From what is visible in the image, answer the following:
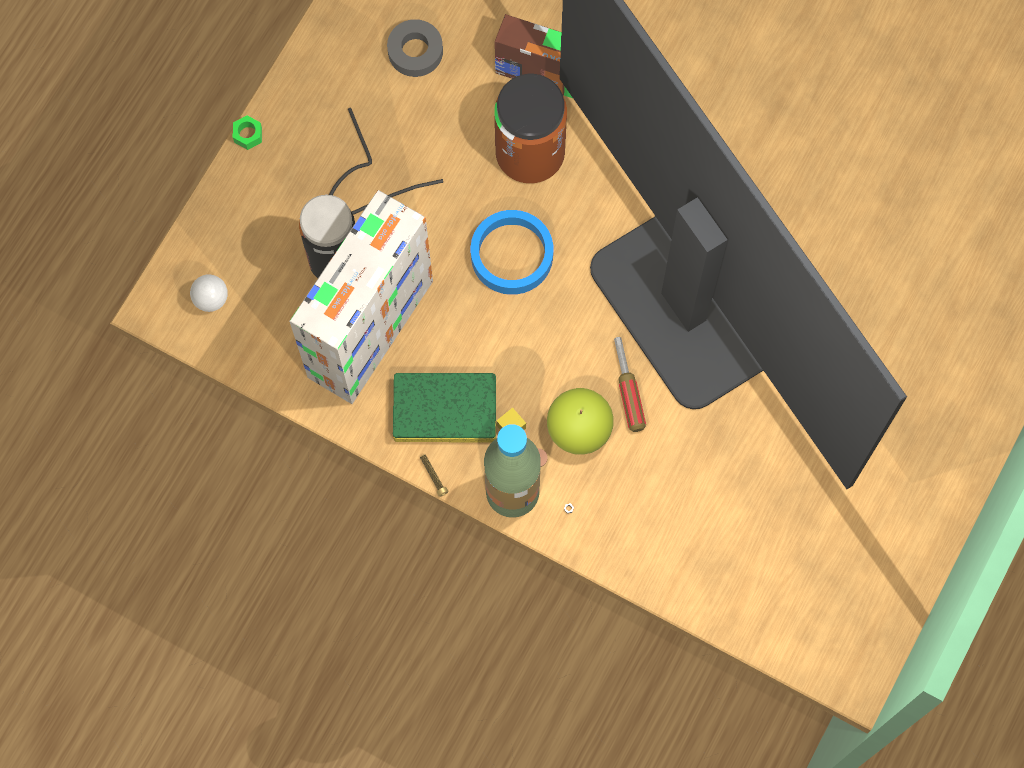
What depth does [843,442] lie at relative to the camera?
2.311 meters

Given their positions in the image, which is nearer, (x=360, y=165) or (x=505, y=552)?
(x=360, y=165)

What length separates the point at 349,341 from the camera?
234.6cm

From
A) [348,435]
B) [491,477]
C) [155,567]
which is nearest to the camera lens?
[491,477]

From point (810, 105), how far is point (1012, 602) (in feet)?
3.101

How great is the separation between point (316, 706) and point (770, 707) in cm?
64.5

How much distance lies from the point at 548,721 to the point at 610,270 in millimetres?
863

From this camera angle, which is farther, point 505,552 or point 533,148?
point 505,552

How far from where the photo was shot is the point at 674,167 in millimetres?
2312

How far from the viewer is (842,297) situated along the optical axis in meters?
2.554

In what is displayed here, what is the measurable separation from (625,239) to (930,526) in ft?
1.555

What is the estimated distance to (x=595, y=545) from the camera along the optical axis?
97.40 inches

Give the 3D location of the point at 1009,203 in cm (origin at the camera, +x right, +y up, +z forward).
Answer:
(57.7, 20.9, 258.5)

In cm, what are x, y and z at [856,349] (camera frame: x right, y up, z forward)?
(32.4, 3.2, 209.7)

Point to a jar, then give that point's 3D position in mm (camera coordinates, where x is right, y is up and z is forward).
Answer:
(530,128), at (20, 282, 2459)

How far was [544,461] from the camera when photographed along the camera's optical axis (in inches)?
98.38

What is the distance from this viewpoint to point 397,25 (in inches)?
103.54

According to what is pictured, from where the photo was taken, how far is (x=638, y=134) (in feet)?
7.762
